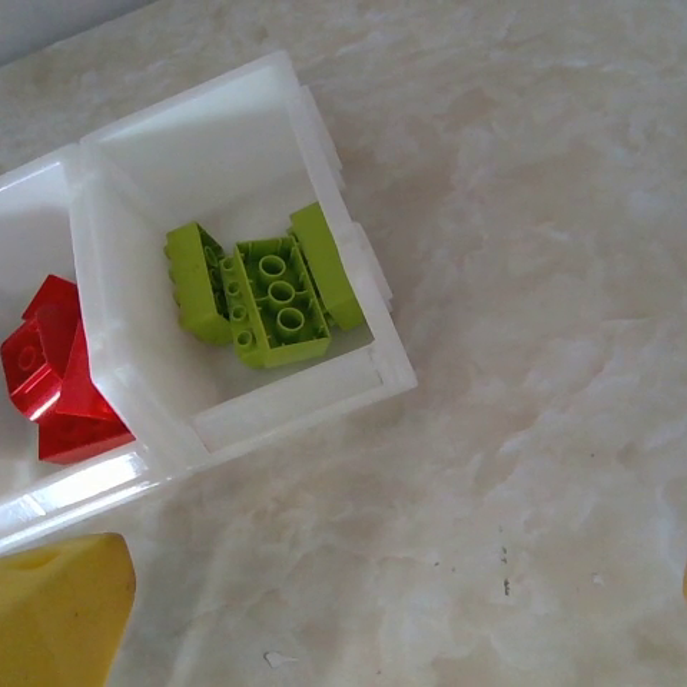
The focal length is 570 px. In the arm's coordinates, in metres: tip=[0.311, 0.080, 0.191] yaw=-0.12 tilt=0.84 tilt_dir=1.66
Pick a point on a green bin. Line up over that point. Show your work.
Green bin: pixel (378, 375)
Where the gripper would land: (496, 564)
Error right in the picture ~ -0.046 m
Error up in the picture ~ 0.083 m
Picture right, in the arm's axes = (cos(yaw), sin(yaw)) = (cos(-0.12), sin(-0.12)) = (0.993, -0.120)
Picture up, in the arm's axes = (-sin(yaw), cos(yaw)) = (0.120, 0.993)
Move = error right * picture right + error up * picture up = -0.046 * (0.993, -0.120) + 0.083 * (0.120, 0.993) = (-0.036, 0.088) m
Goal = tip + move = (0.311, 0.080) + (-0.036, 0.088) = (0.275, 0.168) m
Distance to move = sqrt((-0.036)**2 + 0.088**2) = 0.095 m
Lined up before moving (within 0.02 m)? 0.095 >= 0.02, so no
